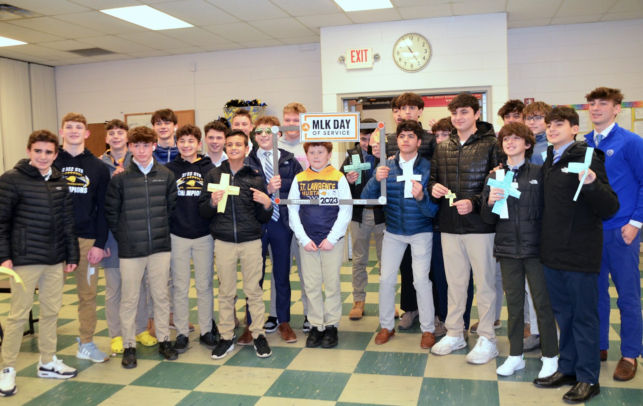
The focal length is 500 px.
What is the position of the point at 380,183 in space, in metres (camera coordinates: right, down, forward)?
(0.45, -0.15, 3.81)

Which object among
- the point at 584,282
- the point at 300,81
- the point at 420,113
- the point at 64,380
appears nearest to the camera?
the point at 584,282

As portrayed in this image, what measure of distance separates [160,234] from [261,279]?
889mm

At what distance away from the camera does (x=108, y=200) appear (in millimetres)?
3639

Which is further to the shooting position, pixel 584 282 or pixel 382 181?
pixel 382 181

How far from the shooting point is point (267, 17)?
22.0 feet

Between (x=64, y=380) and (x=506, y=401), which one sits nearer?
(x=506, y=401)

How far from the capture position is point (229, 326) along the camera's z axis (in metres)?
3.80

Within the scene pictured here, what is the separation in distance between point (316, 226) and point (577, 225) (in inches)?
71.0

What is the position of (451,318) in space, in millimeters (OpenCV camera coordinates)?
(963, 856, 3697)

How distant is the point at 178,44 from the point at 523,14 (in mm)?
5210

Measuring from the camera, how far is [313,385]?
3.18m

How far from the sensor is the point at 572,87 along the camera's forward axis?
24.3 feet

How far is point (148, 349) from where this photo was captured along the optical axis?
3.95m

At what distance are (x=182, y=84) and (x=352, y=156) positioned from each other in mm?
5654

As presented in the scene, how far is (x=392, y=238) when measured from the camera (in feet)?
12.8

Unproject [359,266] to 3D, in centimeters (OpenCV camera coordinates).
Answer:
(35, 60, 466)

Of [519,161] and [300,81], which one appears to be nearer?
[519,161]

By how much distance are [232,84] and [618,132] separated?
6625mm

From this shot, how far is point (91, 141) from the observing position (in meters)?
9.27

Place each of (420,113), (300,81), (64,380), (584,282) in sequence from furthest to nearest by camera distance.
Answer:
1. (300,81)
2. (420,113)
3. (64,380)
4. (584,282)

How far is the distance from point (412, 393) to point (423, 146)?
1953mm

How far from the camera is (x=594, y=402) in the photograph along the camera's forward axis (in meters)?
2.81
